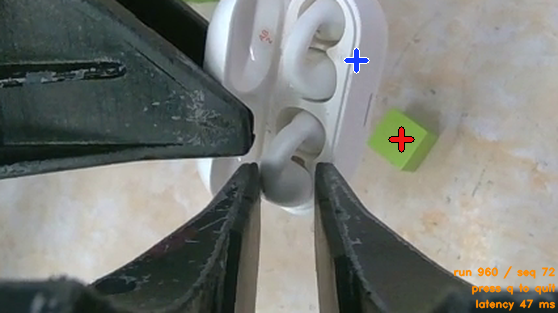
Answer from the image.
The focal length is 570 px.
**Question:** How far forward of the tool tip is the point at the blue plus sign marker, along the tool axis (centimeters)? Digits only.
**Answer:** 2

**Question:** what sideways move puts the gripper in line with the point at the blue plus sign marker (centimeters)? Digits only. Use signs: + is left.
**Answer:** -2

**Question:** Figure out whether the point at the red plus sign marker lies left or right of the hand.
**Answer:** right

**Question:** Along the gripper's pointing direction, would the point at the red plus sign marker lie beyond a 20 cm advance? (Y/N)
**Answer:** N

